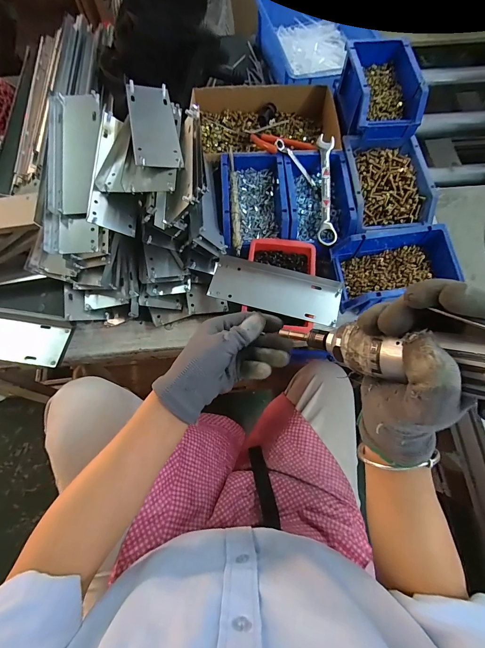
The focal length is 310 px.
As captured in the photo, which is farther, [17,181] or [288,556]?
[17,181]

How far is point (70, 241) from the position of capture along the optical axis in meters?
0.42

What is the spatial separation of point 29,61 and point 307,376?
909 millimetres

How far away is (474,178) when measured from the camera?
0.66 m

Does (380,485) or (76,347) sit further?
(76,347)

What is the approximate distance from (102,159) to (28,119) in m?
0.32

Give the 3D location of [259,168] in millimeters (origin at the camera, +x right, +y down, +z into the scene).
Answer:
(28, -261, 526)

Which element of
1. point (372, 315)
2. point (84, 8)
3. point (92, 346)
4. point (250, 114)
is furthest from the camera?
point (84, 8)

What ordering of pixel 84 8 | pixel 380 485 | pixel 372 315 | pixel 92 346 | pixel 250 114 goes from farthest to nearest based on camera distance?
1. pixel 84 8
2. pixel 250 114
3. pixel 92 346
4. pixel 380 485
5. pixel 372 315

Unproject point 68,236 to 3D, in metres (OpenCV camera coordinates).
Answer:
(-0.233, -0.116, 0.419)

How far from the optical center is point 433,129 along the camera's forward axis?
2.307 feet

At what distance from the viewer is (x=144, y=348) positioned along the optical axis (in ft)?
1.50

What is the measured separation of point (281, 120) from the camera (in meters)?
0.62

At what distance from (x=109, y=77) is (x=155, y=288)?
1.304 ft

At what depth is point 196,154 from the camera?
417mm

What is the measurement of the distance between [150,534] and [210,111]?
2.374ft

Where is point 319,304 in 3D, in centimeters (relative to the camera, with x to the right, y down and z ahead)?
(10.6, -2.7, 42.9)

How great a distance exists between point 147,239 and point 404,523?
0.43m

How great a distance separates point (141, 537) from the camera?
40.3 centimetres

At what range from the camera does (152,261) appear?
1.527 ft

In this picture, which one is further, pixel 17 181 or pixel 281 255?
pixel 17 181

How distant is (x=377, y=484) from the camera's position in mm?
284

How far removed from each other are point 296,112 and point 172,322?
48.8 centimetres
